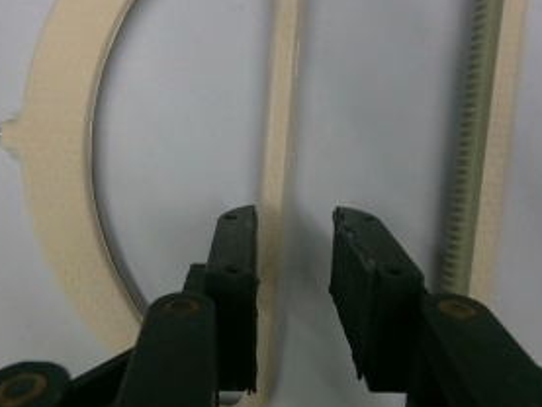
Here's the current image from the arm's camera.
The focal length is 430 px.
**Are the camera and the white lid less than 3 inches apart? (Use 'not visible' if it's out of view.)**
not visible

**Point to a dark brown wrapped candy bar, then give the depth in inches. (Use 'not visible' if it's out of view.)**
not visible

**Estimate depth: the ridged bar. Tell me briefly. (Use 'not visible' if it's out of view.)**
About 4.2 inches.

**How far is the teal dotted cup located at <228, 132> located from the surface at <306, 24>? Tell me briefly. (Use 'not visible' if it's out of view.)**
not visible

